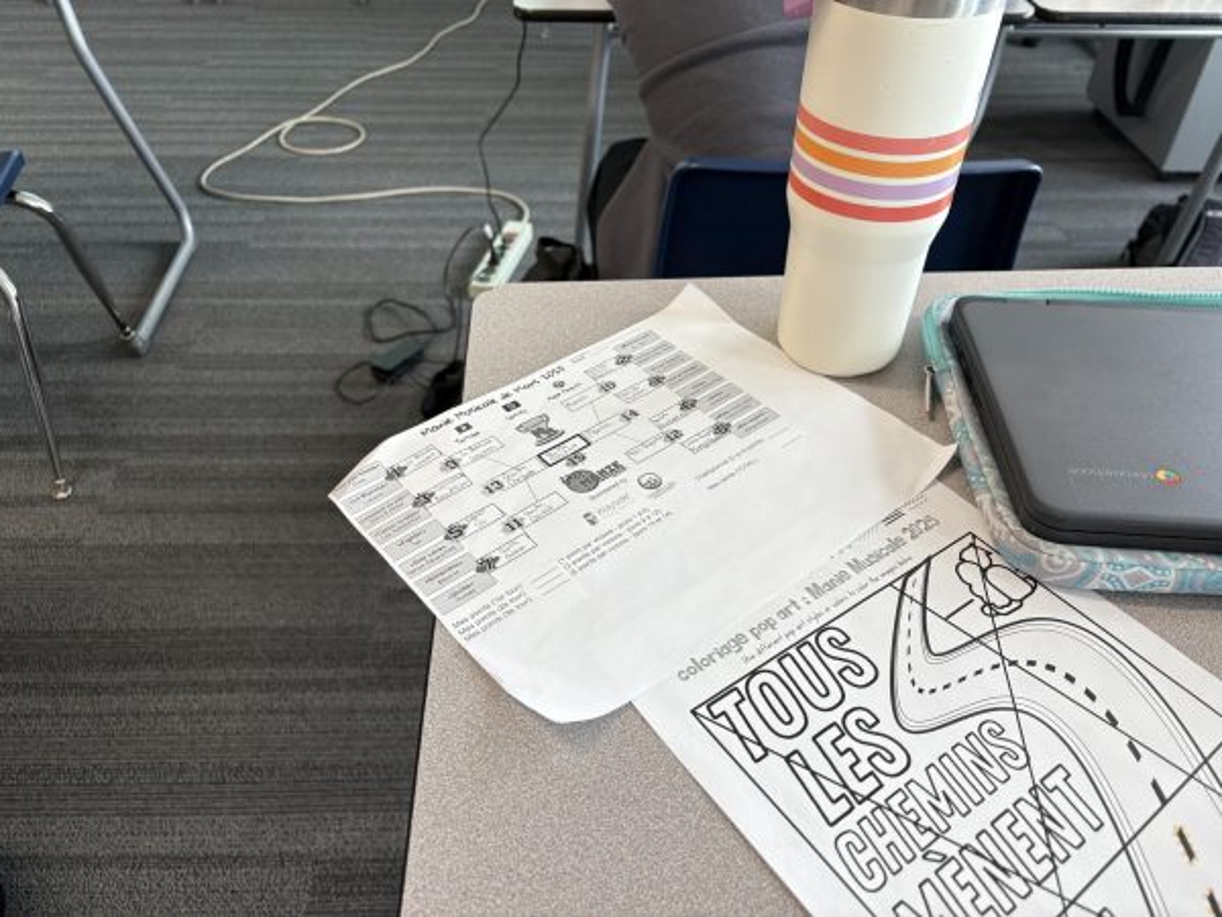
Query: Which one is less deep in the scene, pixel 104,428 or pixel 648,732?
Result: pixel 648,732
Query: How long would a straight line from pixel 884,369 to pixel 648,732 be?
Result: 0.35 m
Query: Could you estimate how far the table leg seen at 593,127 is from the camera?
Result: 1.75 m
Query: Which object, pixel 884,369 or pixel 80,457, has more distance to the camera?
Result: pixel 80,457
